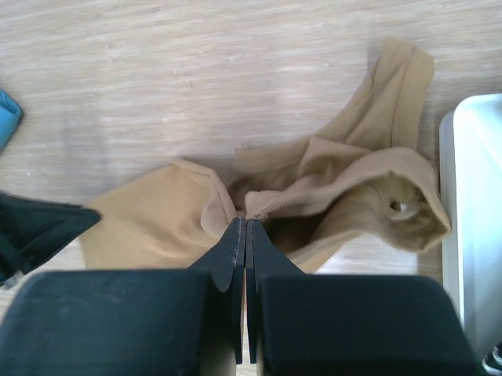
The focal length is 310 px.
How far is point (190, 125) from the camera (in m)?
0.354
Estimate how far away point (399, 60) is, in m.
0.282
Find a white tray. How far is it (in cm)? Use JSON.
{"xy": [471, 129], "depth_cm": 24.1}
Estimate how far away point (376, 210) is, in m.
0.269
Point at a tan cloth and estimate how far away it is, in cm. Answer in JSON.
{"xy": [346, 182], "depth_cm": 25.9}
